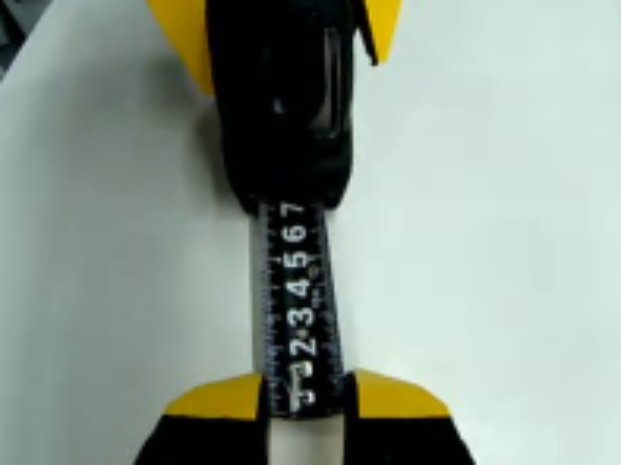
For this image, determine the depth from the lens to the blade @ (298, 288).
5.5 in.
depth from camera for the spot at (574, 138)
7.3 in.
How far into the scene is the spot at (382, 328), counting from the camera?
5.8 in.
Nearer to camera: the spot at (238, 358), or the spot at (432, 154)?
The spot at (238, 358).
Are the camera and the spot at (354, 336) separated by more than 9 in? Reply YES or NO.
NO.
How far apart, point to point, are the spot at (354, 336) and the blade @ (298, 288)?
1.1 in.
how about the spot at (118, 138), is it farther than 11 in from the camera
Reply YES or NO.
NO.
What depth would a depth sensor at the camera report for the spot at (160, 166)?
7.1 in.
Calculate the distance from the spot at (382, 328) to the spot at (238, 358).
2.0 in.
